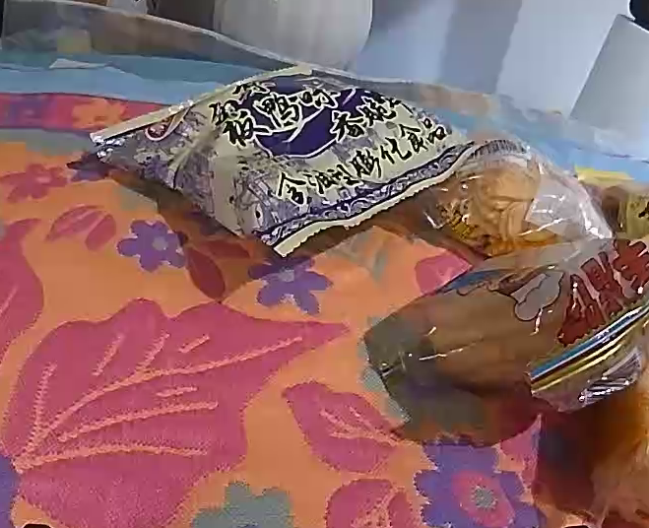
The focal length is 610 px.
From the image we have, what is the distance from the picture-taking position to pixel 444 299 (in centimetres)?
18.7

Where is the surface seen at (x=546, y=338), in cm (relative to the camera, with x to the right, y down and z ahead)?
(6.1, 1.9, 15.8)

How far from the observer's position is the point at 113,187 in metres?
0.235

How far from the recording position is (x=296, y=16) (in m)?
0.319

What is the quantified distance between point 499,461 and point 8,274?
16.9cm

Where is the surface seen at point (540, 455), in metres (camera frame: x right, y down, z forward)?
(0.069, 0.059, 0.177)

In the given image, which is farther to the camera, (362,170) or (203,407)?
(362,170)

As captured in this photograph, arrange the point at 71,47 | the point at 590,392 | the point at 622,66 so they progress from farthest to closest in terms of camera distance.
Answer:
1. the point at 622,66
2. the point at 71,47
3. the point at 590,392

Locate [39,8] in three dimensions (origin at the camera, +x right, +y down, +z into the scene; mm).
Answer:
(-159, -154, 301)

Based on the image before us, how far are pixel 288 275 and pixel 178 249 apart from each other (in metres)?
0.040

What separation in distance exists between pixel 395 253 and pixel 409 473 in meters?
0.105

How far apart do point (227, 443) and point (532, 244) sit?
0.151 meters

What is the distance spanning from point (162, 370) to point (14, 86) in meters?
0.211

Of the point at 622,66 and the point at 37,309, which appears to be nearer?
the point at 37,309

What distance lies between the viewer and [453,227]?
0.254m

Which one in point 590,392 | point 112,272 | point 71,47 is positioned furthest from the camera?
point 71,47

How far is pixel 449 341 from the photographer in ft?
0.599

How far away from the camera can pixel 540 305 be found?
0.528ft

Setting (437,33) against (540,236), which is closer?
(540,236)

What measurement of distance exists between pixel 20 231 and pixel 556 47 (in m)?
0.402

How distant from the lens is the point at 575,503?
0.164 m

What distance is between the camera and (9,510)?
0.120 meters

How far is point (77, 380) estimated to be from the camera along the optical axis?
156mm
